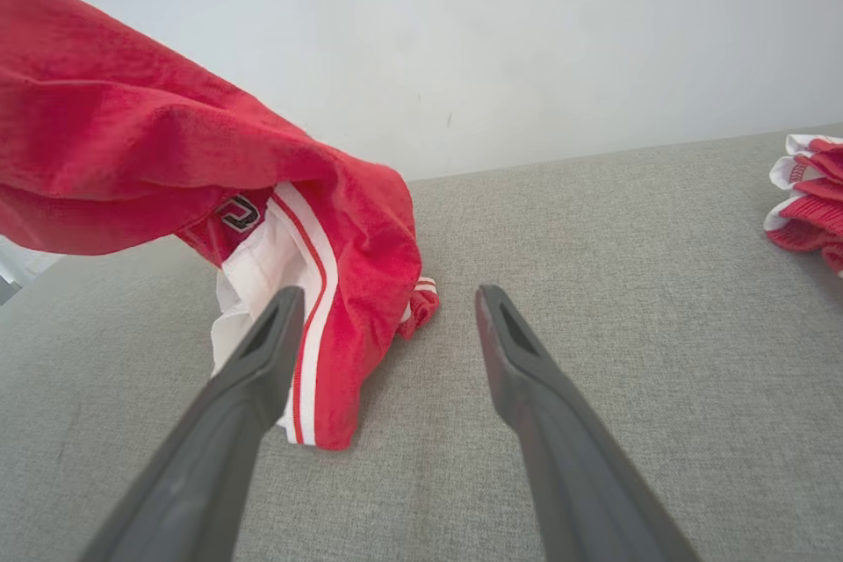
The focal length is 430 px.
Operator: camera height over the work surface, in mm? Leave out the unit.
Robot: 180
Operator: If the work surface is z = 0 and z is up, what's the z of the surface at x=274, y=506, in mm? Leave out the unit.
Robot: 0
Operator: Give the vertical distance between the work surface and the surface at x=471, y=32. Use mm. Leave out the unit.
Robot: 62
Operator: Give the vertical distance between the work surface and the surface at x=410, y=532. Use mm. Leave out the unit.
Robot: 0
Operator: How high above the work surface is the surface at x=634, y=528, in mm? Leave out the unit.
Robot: 111
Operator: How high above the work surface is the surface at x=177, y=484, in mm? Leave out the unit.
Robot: 129
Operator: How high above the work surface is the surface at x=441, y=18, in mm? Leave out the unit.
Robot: 83
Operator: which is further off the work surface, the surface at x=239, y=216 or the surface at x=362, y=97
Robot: surface at x=239, y=216
